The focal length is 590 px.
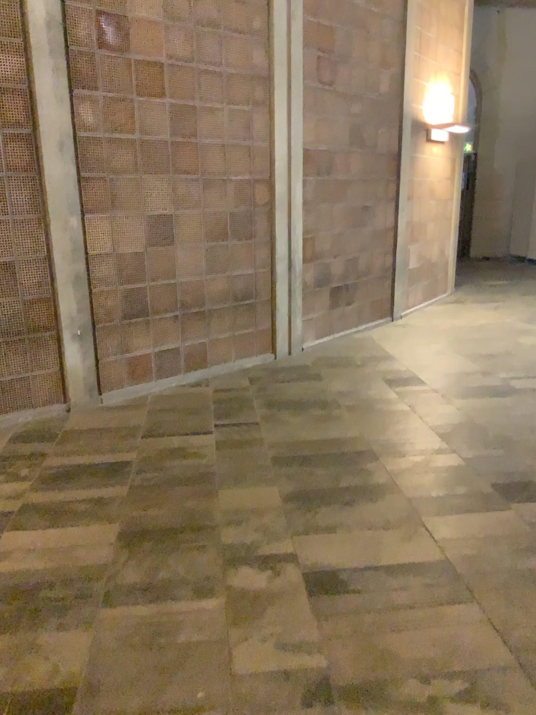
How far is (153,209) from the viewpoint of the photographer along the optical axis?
14.0 ft

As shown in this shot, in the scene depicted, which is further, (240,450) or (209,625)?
(240,450)

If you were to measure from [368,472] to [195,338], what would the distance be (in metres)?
2.09

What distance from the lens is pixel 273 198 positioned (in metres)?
4.98

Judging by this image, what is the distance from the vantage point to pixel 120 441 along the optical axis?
357 cm

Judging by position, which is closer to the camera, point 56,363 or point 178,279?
point 56,363

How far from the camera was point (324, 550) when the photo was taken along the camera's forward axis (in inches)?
96.7

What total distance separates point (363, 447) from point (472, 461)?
1.97 feet

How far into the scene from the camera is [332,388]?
14.6ft

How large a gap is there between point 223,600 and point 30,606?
0.70m

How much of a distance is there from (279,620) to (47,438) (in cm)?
217

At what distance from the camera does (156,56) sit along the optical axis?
159 inches

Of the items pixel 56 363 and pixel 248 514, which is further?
pixel 56 363

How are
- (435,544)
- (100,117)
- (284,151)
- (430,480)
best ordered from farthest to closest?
(284,151) → (100,117) → (430,480) → (435,544)

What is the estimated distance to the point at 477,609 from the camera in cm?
209

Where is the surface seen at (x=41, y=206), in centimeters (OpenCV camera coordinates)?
(-142, -90, 373)

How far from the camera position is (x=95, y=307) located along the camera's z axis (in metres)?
4.11

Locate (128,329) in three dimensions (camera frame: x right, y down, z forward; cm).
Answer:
(-101, -15, 431)

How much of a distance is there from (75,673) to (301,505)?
1.26 metres

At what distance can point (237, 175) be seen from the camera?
15.5ft

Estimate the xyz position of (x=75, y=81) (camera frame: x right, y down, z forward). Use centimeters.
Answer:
(-121, -170, 373)

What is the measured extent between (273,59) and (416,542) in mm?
3897

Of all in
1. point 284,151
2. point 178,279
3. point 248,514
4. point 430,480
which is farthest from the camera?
point 284,151
